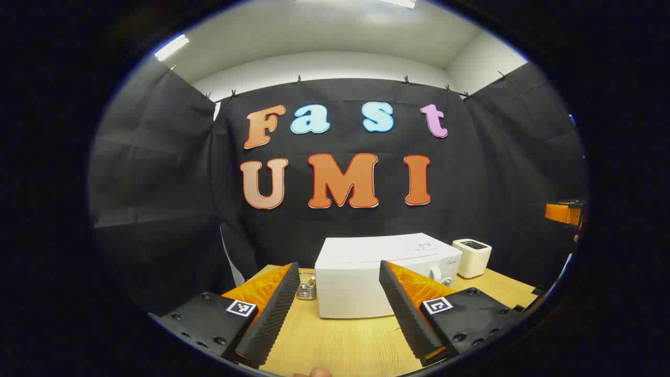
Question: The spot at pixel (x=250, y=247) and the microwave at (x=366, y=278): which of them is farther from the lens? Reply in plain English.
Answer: It's the spot at pixel (x=250, y=247).

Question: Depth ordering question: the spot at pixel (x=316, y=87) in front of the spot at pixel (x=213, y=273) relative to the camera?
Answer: no

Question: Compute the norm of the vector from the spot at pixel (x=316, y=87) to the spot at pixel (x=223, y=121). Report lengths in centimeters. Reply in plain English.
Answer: I get 75.5 cm.

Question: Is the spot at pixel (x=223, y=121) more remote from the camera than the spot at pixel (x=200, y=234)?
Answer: yes

